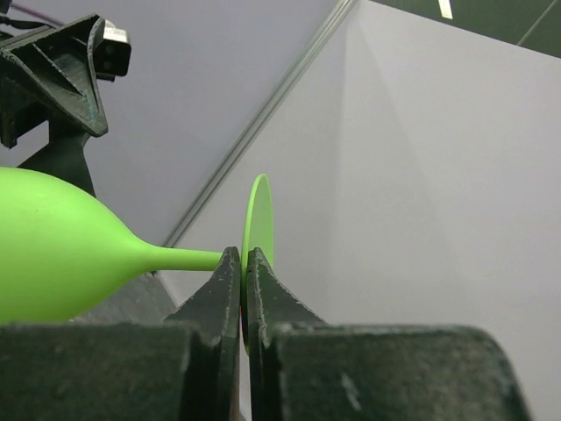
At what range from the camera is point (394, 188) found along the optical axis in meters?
0.805

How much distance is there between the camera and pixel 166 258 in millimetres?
159

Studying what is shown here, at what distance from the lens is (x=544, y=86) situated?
2.308ft

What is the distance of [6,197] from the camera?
5.73 inches

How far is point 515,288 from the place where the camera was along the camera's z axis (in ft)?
2.150

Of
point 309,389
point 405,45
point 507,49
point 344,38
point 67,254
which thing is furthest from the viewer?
point 344,38

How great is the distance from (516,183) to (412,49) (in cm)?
37.2

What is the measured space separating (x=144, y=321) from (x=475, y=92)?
0.845 m

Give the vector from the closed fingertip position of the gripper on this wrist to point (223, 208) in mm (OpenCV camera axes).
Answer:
(-144, -23, 891)

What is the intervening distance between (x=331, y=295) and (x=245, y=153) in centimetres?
45.6

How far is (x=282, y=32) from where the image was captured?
931mm

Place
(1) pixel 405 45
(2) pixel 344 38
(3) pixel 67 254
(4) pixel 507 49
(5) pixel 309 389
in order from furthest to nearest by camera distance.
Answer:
1. (2) pixel 344 38
2. (1) pixel 405 45
3. (4) pixel 507 49
4. (3) pixel 67 254
5. (5) pixel 309 389

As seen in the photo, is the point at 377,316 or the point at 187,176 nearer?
the point at 377,316

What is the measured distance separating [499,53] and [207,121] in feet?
2.086

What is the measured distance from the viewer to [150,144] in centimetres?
88.3

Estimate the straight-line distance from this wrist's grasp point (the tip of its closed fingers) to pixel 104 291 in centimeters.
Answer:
6.4

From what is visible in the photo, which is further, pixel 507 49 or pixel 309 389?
pixel 507 49

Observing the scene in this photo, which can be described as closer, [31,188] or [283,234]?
[31,188]

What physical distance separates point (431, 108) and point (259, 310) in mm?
815

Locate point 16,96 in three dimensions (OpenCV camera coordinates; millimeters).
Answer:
(-201, -87, 271)

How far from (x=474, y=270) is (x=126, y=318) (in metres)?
0.701

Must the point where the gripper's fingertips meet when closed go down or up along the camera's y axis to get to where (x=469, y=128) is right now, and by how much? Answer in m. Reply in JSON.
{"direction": "up", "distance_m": 0.174}

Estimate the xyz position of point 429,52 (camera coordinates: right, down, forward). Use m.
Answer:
(0.316, -0.339, 0.837)

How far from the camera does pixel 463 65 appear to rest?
78.9 cm

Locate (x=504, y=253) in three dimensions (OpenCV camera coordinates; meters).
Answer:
(0.379, 0.073, 0.676)

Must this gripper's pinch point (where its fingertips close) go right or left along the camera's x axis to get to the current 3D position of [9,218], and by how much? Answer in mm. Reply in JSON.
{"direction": "left", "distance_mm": 94}

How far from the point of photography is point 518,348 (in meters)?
0.633
